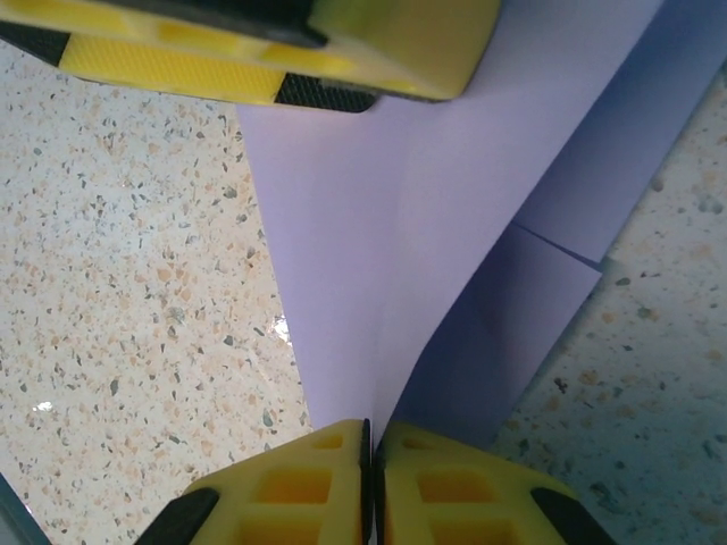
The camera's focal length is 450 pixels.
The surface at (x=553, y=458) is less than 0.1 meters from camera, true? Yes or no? Yes.
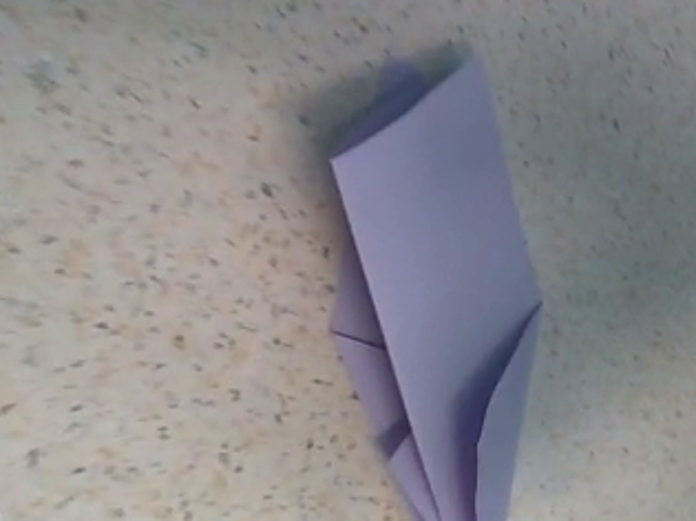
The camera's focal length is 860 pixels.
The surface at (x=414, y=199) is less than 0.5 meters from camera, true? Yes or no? Yes.
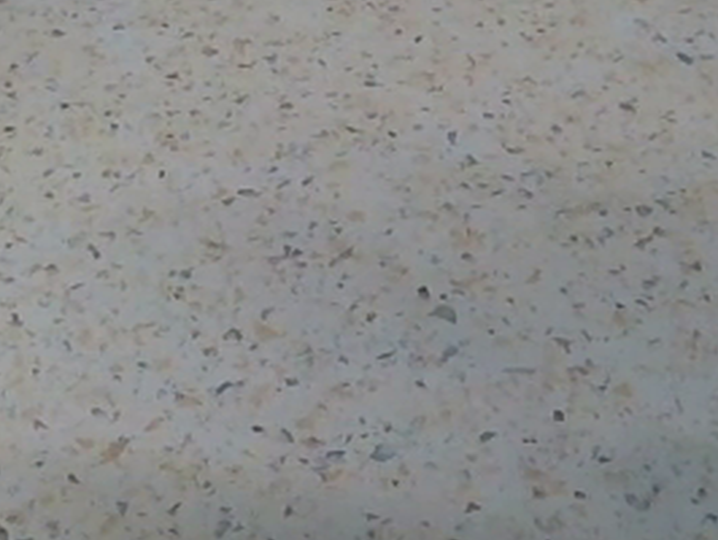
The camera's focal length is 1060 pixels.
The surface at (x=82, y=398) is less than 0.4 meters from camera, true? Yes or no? Yes.
